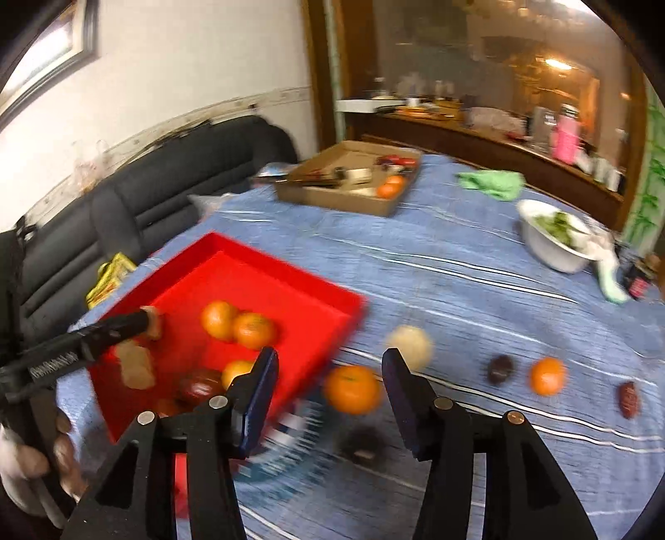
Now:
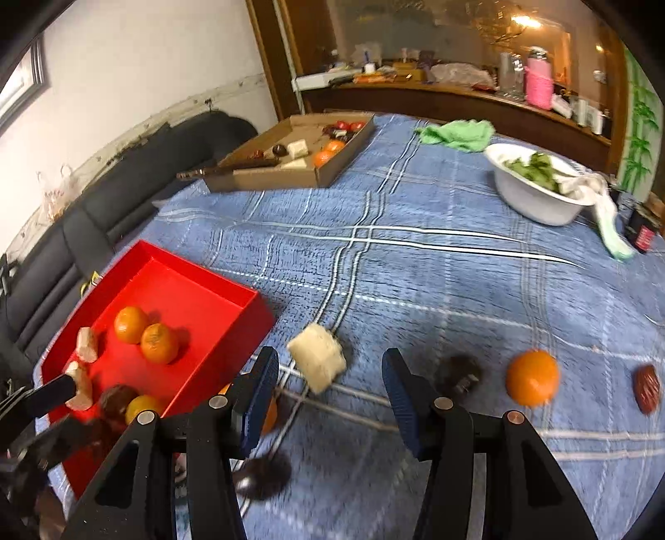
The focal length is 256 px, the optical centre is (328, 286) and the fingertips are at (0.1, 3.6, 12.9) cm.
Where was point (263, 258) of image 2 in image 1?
[346, 270]
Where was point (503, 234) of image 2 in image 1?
[527, 276]
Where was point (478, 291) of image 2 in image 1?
[510, 315]
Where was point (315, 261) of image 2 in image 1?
[392, 279]
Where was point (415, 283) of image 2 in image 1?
[468, 305]
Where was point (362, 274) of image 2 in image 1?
[431, 294]
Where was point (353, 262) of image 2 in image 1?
[423, 284]
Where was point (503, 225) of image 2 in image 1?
[527, 268]
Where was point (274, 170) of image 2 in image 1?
[345, 193]
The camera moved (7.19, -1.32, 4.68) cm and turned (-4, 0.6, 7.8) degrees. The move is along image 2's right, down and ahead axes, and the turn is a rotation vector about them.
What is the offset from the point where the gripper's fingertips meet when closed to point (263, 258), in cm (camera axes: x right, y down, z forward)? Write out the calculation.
Same point in image 1: (346, 270)
Lens distortion: small
Without the rotation = (346, 270) rotated by (4, -0.6, -7.8) degrees = (340, 250)
Parallax in x = 340 - 263 = 77 px
Pixels from centre = 340 - 328 = 12 px
Depth = (focal length × move right - pixels from centre × move ahead) / parallax = (256 × 7.19 - 12 × 4.68) / 77 = (1840.64 - 56.16) / 77 = 1784.48 / 77 = 23.2 cm
Right of the camera ≈ -6.0 cm
Down from the camera ≈ -2.7 cm
From the fingertips = (right, down, depth) - fingertips = (-6.0, -2.7, 23.2) - (0.1, 3.6, 12.9) = (-6.1, -6.3, 10.3) cm
Is that point where the fingertips would close? no
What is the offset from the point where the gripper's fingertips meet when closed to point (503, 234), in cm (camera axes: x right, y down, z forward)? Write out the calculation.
Same point in image 1: (527, 276)
Lens distortion: too large to triangulate
Depth ≈ 19.3 cm
Right of the camera ≈ 16.2 cm
Down from the camera ≈ -4.9 cm
From the fingertips = (right, down, depth) - fingertips = (16.2, -4.9, 19.3) - (0.1, 3.6, 12.9) = (16.1, -8.5, 6.4) cm
Is that point where the fingertips would close? no
